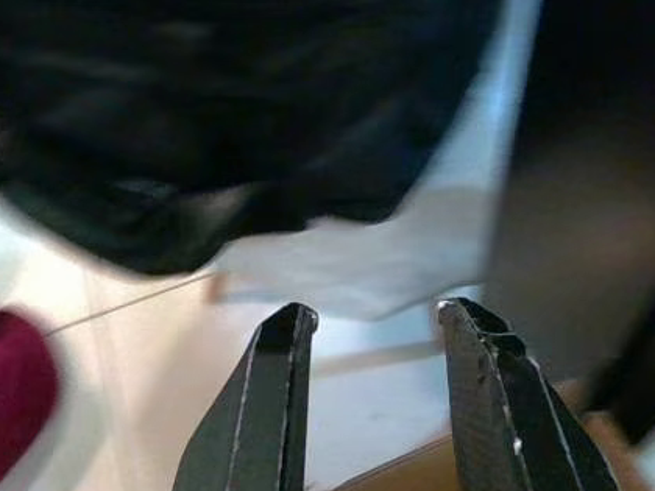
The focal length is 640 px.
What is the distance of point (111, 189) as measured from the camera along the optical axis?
1.752ft

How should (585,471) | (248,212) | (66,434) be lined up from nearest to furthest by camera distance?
(585,471) < (248,212) < (66,434)

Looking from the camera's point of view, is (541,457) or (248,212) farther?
(248,212)

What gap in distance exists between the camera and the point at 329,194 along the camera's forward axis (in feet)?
1.616

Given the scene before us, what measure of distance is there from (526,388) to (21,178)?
521 mm

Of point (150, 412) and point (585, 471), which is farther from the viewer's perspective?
point (150, 412)

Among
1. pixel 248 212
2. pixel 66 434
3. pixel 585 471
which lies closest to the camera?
pixel 585 471

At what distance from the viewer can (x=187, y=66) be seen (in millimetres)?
424

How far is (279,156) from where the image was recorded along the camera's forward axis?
1.510 ft

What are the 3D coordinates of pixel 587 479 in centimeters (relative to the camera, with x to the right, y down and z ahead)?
(2.8, 2.6, 6.9)

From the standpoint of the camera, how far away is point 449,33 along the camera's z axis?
412 millimetres

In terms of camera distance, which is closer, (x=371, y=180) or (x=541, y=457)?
(x=541, y=457)

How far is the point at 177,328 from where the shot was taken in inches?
37.64

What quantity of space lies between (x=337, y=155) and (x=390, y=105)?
52mm

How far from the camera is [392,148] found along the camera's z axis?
0.478 meters

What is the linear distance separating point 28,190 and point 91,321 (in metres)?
0.491

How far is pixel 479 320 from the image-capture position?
9.9 cm

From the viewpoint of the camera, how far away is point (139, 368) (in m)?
0.924

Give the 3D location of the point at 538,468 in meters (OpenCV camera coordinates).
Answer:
(0.023, 0.025, 0.070)

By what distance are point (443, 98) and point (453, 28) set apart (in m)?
0.070

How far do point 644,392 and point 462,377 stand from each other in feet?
1.146

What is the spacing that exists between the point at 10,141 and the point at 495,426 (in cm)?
51.2

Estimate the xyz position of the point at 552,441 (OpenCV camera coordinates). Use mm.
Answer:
(26, 23, 73)
